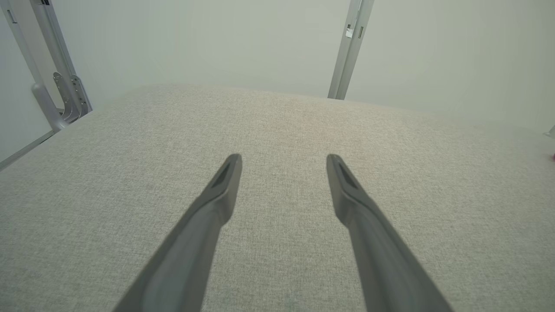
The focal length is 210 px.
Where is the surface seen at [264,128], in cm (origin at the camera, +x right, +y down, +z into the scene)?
(-2.2, -3.0, 33.0)

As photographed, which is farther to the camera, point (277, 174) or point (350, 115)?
point (350, 115)

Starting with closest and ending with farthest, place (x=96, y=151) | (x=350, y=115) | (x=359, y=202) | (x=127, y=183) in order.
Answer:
(x=359, y=202)
(x=127, y=183)
(x=96, y=151)
(x=350, y=115)

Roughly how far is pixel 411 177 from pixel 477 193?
85 millimetres

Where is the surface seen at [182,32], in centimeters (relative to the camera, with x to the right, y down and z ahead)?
(-32.5, -39.0, 70.0)

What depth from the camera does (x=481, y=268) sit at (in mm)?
189

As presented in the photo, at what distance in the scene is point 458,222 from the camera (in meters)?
0.224

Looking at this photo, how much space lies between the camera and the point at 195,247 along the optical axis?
0.210ft

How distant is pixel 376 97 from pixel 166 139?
0.781 meters

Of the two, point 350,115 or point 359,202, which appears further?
point 350,115

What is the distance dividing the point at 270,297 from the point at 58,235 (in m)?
0.195

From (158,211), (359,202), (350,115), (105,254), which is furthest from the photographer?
(350,115)

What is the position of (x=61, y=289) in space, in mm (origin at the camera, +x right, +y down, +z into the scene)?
(-166, 109, 147)

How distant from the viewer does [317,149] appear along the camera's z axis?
29.7 centimetres

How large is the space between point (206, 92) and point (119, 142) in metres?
0.202

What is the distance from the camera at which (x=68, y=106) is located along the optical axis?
79.1 cm

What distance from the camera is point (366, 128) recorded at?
0.363m

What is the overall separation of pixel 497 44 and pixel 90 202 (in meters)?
1.141

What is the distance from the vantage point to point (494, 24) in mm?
658

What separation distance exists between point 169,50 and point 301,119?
0.636 m

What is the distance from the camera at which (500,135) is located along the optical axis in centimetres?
42.0

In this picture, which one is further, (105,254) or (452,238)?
(452,238)

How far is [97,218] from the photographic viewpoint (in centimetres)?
19.1
